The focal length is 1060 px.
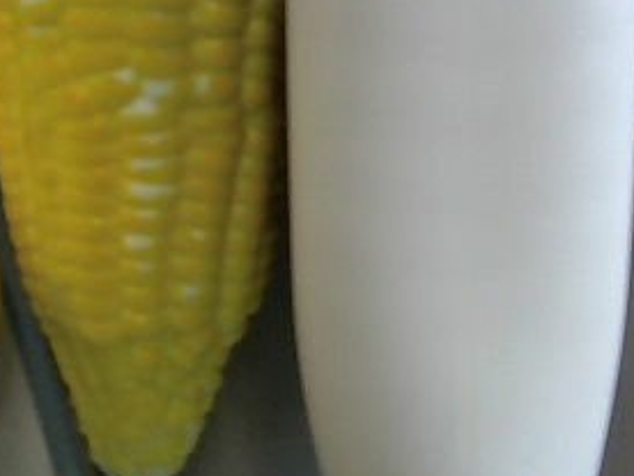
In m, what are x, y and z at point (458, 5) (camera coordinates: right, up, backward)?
(0.014, 0.023, -0.105)

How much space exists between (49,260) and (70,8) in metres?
0.03

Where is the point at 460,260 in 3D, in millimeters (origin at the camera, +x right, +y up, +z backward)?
(15, -2, -109)

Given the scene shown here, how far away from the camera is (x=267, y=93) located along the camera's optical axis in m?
0.13

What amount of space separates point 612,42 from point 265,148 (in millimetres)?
47

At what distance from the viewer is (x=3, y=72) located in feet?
0.43

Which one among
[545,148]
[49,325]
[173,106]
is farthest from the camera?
[49,325]

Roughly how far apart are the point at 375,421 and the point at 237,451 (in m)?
0.09

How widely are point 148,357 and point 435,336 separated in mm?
51

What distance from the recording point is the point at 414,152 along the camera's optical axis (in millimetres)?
108

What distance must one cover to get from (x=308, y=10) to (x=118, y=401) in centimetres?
6.8

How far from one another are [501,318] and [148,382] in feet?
0.20

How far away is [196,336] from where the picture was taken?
146 mm

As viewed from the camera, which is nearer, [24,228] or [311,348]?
[311,348]

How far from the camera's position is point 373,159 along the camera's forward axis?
11.0 cm

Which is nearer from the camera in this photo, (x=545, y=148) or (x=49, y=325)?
(x=545, y=148)

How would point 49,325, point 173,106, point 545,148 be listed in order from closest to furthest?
point 545,148 < point 173,106 < point 49,325

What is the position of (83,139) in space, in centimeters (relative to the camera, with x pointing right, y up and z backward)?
(-2.9, 1.2, -13.1)

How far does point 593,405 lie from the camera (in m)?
0.11

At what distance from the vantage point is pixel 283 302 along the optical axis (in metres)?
0.19

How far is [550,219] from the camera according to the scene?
0.356 ft

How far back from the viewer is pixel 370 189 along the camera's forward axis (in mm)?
111

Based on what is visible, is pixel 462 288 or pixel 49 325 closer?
pixel 462 288
